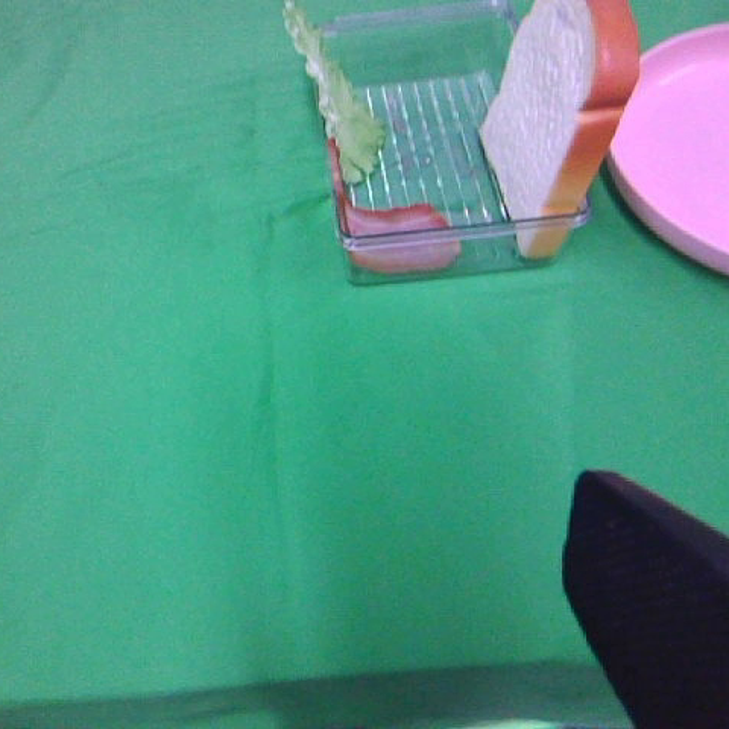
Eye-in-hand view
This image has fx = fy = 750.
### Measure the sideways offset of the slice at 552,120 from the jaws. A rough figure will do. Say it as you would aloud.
fifteen centimetres to the right

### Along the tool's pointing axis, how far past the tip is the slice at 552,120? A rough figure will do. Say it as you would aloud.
twenty-nine centimetres

